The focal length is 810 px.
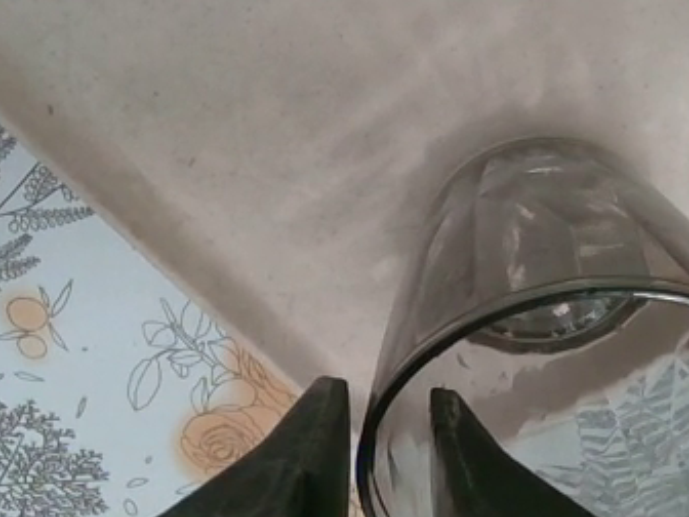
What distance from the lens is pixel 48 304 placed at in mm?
218

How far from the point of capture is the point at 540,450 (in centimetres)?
15.4

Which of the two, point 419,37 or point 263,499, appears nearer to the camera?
point 263,499

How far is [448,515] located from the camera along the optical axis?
94 mm

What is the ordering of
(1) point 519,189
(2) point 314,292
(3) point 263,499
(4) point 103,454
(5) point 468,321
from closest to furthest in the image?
(3) point 263,499 → (5) point 468,321 → (1) point 519,189 → (2) point 314,292 → (4) point 103,454

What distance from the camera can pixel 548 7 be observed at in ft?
0.535

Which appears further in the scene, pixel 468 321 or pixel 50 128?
pixel 50 128

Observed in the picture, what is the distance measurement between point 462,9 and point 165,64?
0.065 metres

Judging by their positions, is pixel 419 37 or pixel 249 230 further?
pixel 249 230

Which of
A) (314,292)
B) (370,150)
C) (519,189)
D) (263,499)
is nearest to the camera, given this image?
(263,499)

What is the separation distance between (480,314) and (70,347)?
0.146m

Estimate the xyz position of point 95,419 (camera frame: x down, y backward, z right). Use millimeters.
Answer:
(48, -238, -73)

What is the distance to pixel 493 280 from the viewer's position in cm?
12.4

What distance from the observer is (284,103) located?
179 mm

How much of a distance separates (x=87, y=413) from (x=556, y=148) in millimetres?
153

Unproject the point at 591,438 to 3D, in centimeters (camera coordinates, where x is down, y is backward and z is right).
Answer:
(3.5, -15.3, 4.8)

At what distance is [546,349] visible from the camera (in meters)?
0.180

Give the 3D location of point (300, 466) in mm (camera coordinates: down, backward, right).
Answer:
(26, -99, -5)

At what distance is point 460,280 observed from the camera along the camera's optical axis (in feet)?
0.429

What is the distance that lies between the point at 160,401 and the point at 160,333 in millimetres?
24

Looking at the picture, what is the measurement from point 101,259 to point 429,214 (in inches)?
3.38

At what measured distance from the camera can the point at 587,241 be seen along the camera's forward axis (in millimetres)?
128

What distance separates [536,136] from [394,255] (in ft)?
0.144
